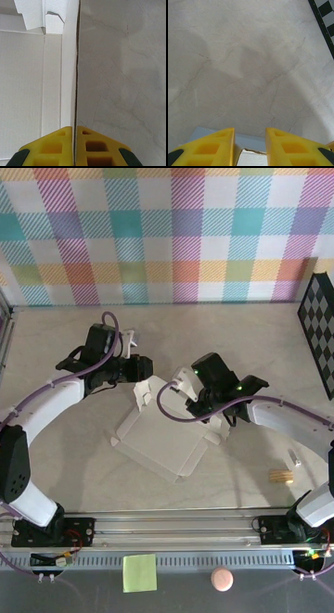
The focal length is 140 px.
(1) How far does the camera sit from point (x=164, y=146)? [inches] Write numbers in words.
Solution: ten inches
(2) Which object, point (x=103, y=127) or point (x=2, y=127), has more distance to the camera?
Solution: point (x=103, y=127)
(3) Let me know the depth of the paper box at (x=7, y=86). [inches] Write numbers in words.
Solution: eight inches
